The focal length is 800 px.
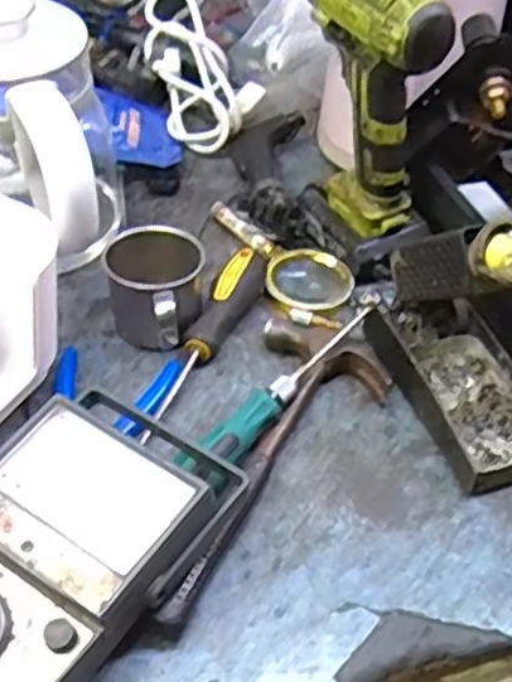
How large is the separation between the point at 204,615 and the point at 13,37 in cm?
40.3

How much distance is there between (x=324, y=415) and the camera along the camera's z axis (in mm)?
544

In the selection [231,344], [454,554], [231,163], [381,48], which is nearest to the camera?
[454,554]

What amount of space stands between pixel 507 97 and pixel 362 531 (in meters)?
0.353

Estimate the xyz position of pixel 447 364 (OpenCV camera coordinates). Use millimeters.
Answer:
(139, 18, 573)

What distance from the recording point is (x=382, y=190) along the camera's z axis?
0.628 meters

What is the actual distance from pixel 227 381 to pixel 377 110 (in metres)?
0.222

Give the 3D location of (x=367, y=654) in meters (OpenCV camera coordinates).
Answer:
(0.060, 0.170, 0.416)

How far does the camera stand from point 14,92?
55.0 cm

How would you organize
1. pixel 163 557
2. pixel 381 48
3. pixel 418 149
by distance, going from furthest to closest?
1. pixel 418 149
2. pixel 381 48
3. pixel 163 557

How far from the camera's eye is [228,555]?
46.1 cm

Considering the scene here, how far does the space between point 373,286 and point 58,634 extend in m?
0.378

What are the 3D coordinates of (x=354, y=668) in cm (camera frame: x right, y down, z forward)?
(5.3, 17.6, 41.1)

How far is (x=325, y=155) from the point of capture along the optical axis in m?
0.818

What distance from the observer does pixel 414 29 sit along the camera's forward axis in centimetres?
51.4

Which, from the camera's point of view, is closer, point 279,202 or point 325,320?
point 325,320

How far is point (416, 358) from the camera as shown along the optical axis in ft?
1.843

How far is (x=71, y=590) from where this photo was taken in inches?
14.97

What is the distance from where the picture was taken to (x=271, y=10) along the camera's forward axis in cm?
83.6

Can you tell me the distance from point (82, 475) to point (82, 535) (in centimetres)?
3.4

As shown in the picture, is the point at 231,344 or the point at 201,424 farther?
the point at 231,344

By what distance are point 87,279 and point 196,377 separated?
0.144 metres
